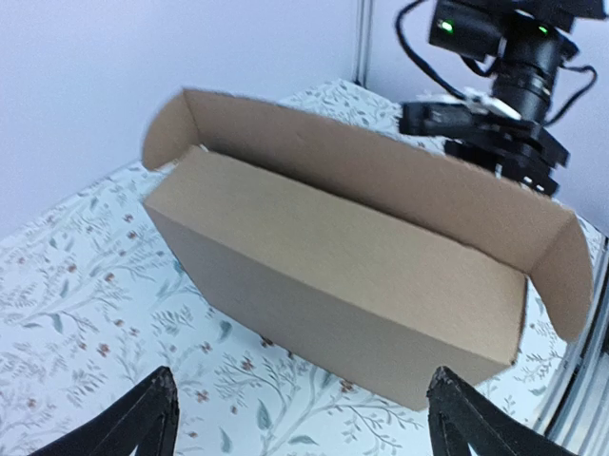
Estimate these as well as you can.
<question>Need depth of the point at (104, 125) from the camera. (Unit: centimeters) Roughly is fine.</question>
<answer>47 cm.</answer>
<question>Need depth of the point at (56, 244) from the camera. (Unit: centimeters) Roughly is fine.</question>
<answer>42 cm.</answer>
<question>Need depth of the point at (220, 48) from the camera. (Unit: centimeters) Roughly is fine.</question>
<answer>53 cm.</answer>
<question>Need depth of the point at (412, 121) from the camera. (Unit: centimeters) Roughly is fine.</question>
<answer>20 cm.</answer>
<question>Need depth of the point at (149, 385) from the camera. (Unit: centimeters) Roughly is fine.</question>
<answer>8 cm.</answer>
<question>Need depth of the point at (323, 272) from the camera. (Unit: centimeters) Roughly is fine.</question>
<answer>17 cm.</answer>
